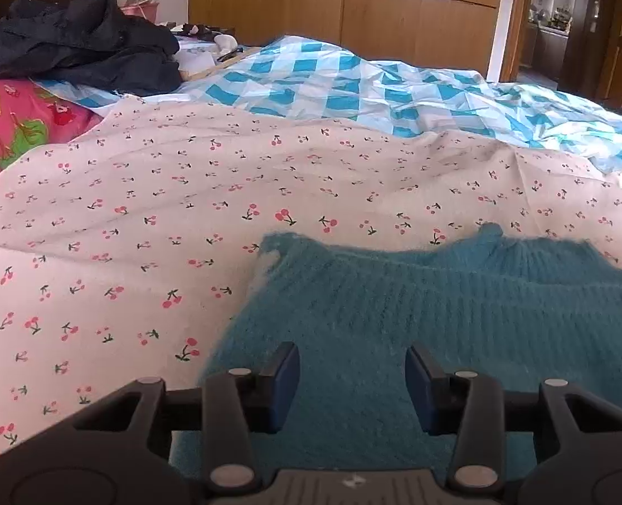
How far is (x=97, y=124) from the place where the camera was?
554 millimetres

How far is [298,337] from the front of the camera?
0.203 metres

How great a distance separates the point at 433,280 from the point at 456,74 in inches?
38.08

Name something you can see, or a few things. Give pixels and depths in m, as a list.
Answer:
- blue checked quilt [378, 93]: 0.740 m
- small teal knit sweater [489, 315]: 0.227 m
- cherry-print sheet [127, 215]: 0.337 m

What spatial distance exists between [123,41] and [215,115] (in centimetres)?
31.0

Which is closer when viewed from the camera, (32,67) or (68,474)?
(68,474)

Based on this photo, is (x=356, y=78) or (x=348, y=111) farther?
(x=356, y=78)

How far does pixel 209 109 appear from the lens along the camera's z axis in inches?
22.56

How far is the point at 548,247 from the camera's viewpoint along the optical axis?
32.0 cm

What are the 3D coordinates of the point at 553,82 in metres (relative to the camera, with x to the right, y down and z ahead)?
(2.647, -1.925, 3.768)

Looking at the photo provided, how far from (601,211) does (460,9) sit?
1.935 metres

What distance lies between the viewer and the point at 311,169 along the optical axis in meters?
0.438

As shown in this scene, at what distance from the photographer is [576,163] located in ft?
1.646

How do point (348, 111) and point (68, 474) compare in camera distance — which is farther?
point (348, 111)

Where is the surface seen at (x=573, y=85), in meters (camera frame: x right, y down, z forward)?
(2.302, -1.518, 2.950)

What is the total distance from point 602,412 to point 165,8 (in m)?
2.210

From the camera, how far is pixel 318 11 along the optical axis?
190.5 centimetres

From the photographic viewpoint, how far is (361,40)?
6.474ft
